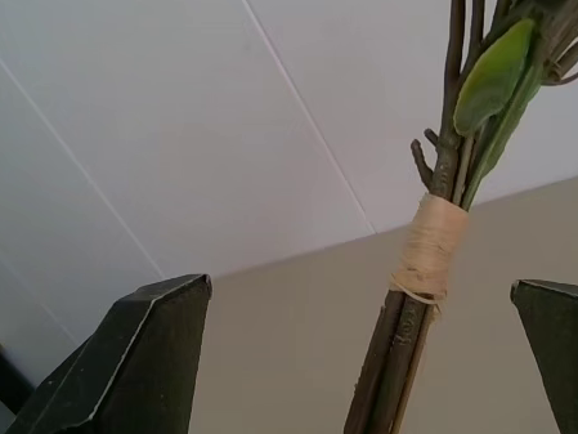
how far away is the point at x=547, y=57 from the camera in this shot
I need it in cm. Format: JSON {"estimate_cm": 10.9}
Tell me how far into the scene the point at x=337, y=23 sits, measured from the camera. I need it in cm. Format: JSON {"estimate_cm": 53.9}
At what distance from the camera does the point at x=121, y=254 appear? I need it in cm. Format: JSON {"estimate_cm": 88.7}
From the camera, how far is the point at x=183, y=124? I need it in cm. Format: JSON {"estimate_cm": 70.4}
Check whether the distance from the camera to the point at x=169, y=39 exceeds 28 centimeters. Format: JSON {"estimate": true}
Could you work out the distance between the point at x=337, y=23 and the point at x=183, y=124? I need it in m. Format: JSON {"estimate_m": 0.265}
